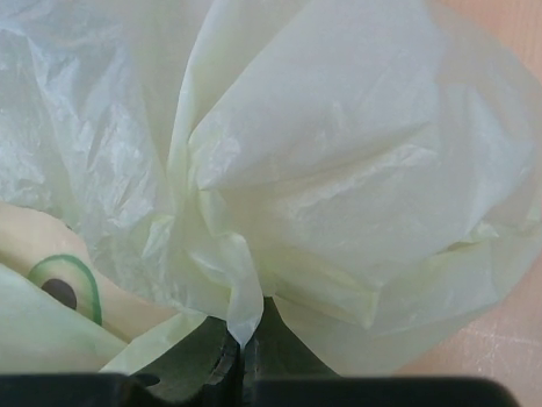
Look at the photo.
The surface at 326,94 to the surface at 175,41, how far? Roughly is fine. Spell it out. sixty-three millimetres
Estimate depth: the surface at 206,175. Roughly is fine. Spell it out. one hundred fifty millimetres
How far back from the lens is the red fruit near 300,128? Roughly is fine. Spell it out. not in frame
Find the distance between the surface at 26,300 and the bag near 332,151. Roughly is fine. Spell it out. one hundred eighty-one millimetres
